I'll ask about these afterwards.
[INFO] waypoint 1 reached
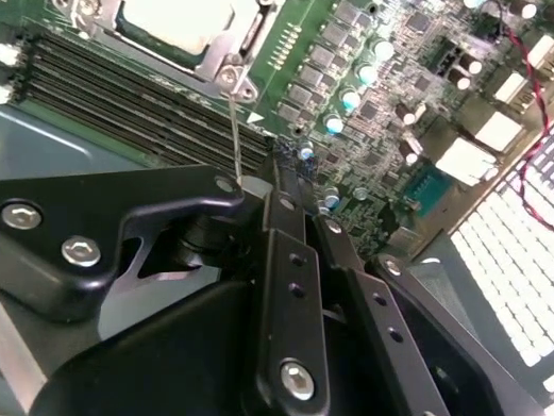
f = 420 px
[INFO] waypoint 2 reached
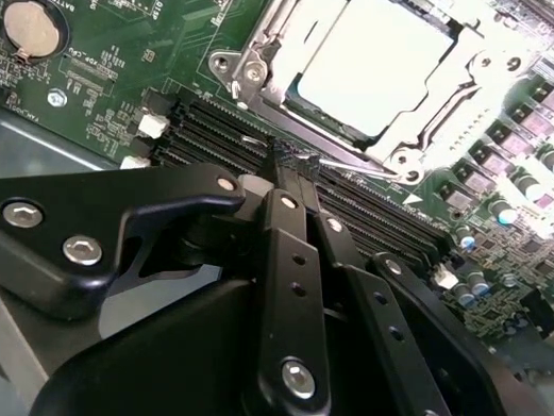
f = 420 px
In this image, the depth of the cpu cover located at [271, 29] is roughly 5.8 inches.
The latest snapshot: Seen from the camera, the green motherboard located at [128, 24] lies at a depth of 6.0 inches.
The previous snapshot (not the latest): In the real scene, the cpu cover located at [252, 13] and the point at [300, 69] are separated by 1.3 inches, point to point.
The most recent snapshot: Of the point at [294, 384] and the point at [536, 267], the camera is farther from the point at [536, 267].
